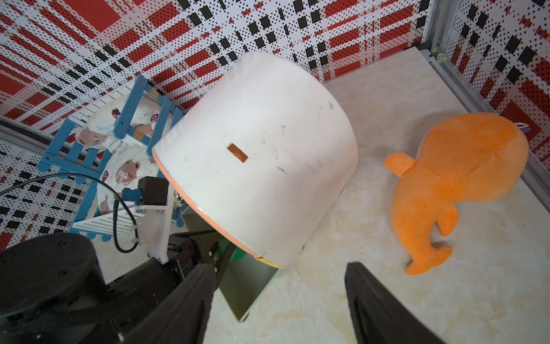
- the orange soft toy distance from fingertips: 28.4 cm
